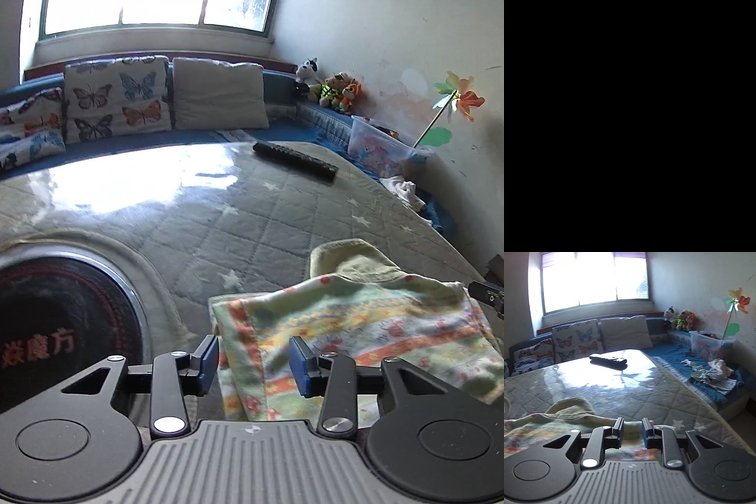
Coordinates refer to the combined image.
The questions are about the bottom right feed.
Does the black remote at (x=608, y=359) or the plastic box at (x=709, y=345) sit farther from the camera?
the plastic box

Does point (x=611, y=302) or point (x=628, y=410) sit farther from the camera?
point (x=611, y=302)

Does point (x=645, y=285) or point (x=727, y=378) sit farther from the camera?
point (x=645, y=285)

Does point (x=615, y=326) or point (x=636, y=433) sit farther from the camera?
point (x=615, y=326)

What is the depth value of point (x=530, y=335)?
about 63.2 inches

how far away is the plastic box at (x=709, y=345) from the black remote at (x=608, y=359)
about 41.9 inches

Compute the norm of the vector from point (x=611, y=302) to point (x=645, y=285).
about 31.8 inches

